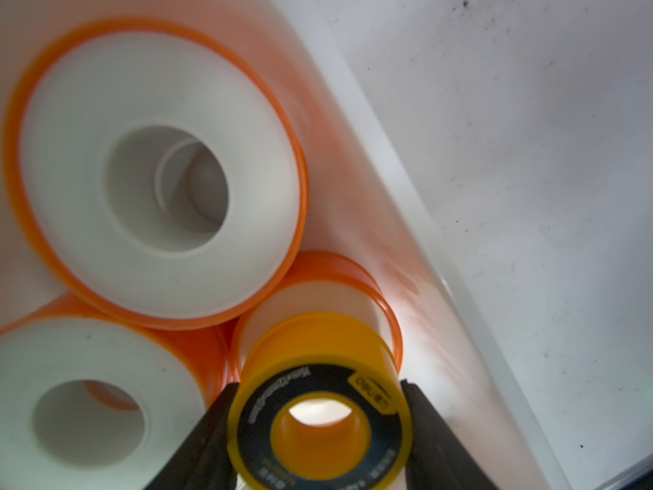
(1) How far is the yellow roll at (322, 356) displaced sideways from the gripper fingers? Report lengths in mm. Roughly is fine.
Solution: 2 left
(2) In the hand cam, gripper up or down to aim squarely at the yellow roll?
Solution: up
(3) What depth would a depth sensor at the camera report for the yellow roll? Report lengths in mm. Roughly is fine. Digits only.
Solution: 71
